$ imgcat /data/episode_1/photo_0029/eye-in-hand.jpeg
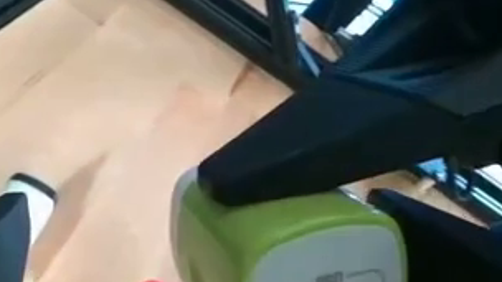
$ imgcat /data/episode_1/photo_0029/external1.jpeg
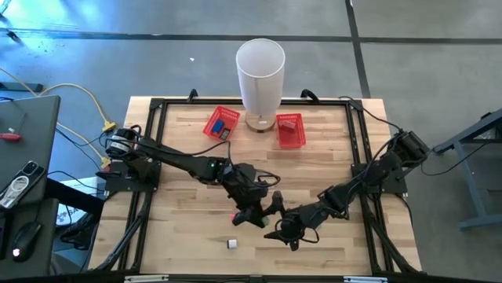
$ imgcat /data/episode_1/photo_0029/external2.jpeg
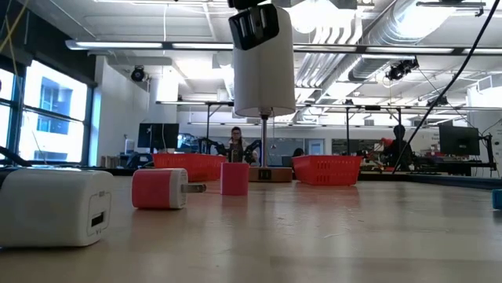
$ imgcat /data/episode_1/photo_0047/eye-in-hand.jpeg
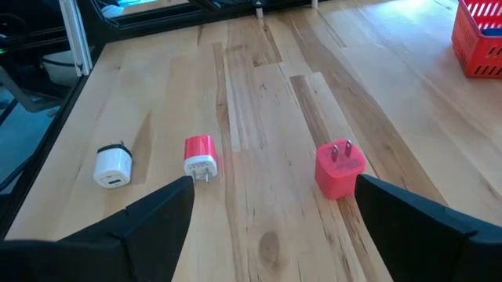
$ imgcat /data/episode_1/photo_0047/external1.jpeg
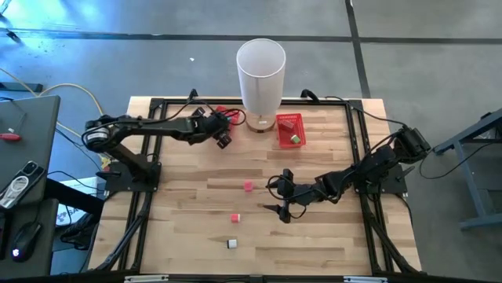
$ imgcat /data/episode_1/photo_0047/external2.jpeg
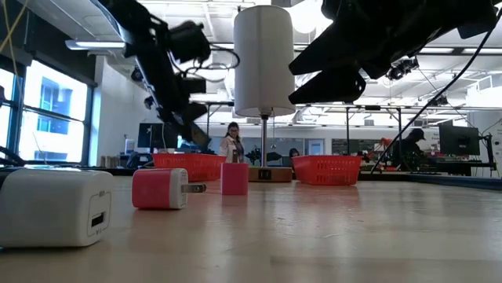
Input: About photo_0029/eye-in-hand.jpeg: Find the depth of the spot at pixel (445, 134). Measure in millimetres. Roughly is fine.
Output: ~93 millimetres
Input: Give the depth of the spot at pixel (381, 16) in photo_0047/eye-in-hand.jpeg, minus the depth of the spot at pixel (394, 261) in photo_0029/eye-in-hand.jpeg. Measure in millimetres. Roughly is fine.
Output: 338 millimetres
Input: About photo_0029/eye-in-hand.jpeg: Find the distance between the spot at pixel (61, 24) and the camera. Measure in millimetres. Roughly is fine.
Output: ~432 millimetres
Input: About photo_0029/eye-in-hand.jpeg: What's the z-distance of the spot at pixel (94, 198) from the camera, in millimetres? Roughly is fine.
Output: ~339 millimetres
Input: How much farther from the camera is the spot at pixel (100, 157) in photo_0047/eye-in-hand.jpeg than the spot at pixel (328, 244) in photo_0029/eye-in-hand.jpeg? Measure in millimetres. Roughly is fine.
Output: 174 millimetres
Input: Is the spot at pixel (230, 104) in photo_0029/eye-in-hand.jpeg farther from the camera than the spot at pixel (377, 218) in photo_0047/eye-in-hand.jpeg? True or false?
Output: True
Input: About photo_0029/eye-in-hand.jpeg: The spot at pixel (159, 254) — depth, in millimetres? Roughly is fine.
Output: ~342 millimetres
